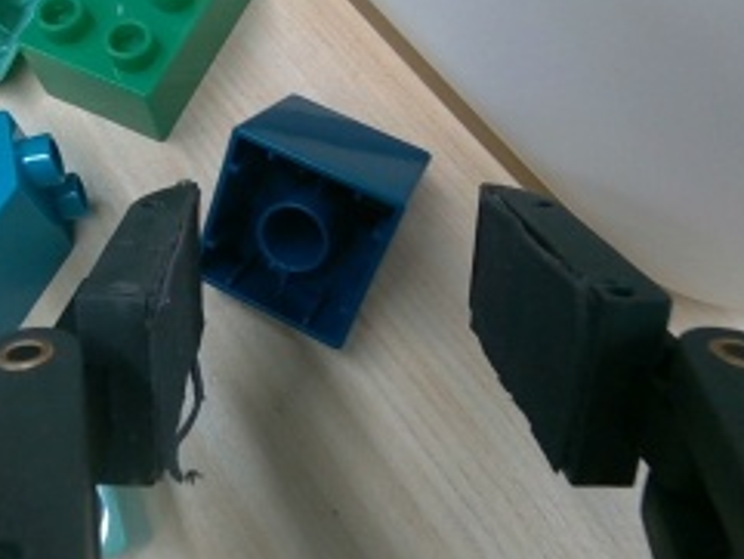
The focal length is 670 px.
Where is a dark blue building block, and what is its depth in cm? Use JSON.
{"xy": [319, 174], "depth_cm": 11.0}
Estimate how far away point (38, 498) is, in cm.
4.9
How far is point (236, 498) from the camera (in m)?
0.118
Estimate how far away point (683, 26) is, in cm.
8.2
